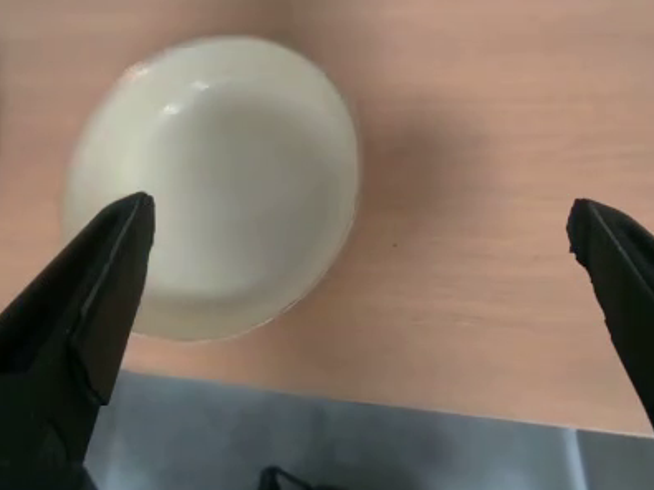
Tell me the distance from the viewpoint to the surface at (33, 184). -> About 292 millimeters.
Identify whichever of the surface at (414, 366) and the surface at (20, 206) lies farther from the camera. -> Farther: the surface at (20, 206)
How far is the surface at (618, 20) from where the picture was taken? -> Maybe 254 millimeters.
Tell me the distance between the surface at (33, 184) and the surface at (414, 366). -> 222 millimeters or so.
How far back from the lens is the surface at (58, 111)? -> 304 millimeters from the camera.
I'd like the distance from the camera to the surface at (439, 133). -> 255 millimeters.
